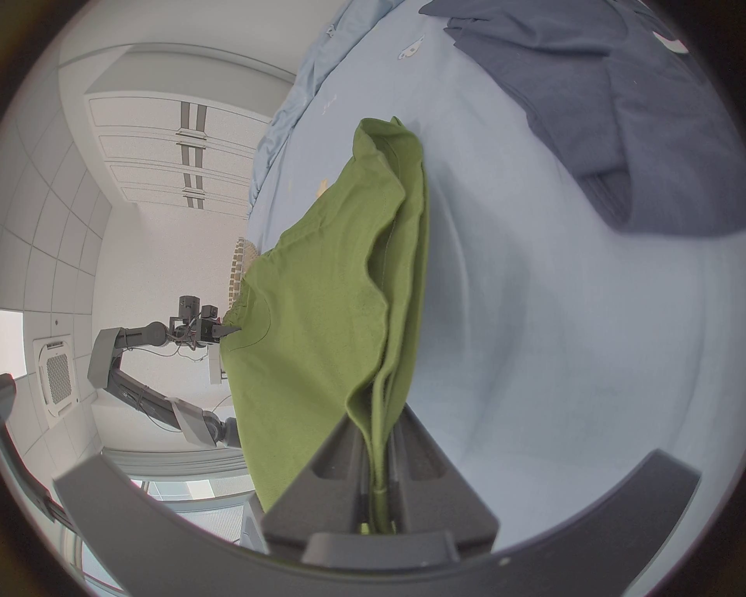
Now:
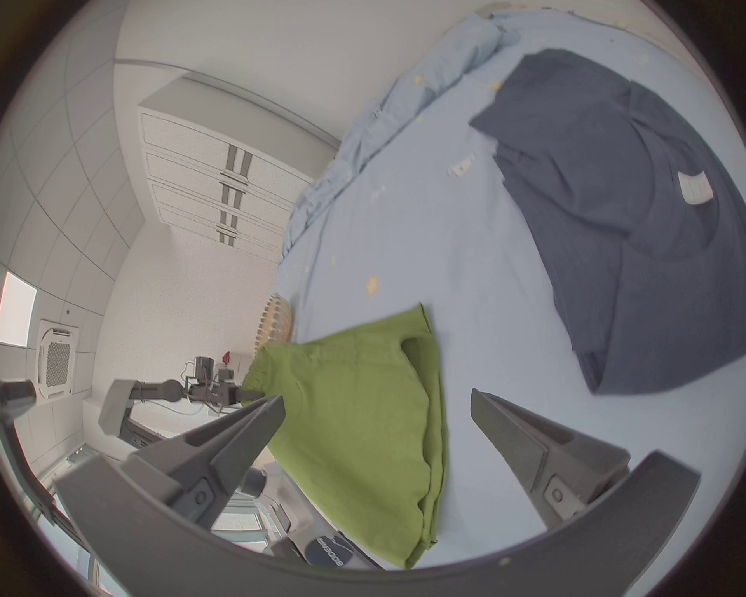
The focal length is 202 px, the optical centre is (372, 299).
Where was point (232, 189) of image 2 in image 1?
[191, 148]
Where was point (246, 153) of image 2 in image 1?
[200, 106]
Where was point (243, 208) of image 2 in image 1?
[205, 165]
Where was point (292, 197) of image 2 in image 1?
[254, 143]
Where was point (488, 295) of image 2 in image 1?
[443, 144]
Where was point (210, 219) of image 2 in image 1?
[175, 185]
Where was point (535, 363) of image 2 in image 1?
[519, 205]
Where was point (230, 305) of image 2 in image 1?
[211, 270]
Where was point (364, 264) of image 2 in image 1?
[315, 172]
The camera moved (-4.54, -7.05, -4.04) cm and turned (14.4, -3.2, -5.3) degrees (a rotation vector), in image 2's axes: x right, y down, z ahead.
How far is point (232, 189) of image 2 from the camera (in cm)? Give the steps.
Same point in image 1: (191, 148)
Lens distortion: too large to triangulate
Depth by eye: about 132.2 cm
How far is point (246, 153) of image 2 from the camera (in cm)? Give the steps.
Same point in image 1: (200, 106)
Lens distortion: too large to triangulate
Depth by eye: about 103.0 cm
